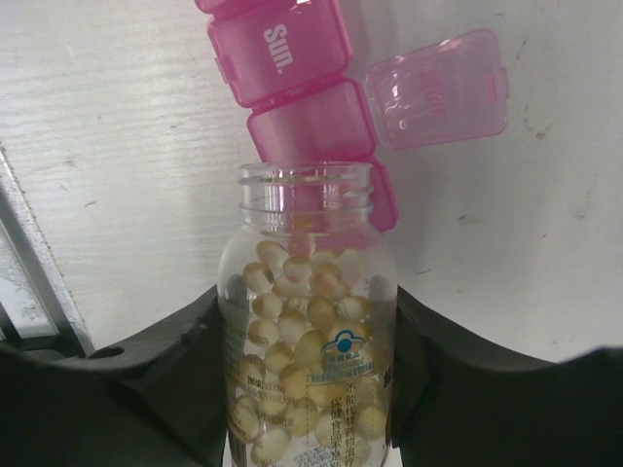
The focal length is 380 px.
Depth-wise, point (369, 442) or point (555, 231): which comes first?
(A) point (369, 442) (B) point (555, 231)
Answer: (A) point (369, 442)
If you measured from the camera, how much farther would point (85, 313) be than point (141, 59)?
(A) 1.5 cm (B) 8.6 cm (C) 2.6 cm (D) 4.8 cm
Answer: (D) 4.8 cm
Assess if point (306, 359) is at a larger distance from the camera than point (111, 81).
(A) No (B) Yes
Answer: (A) No
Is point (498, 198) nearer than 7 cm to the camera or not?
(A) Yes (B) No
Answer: (B) No
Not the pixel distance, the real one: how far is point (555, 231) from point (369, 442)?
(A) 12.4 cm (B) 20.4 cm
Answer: (A) 12.4 cm
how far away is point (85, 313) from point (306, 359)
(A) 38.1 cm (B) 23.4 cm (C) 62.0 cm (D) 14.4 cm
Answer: (D) 14.4 cm
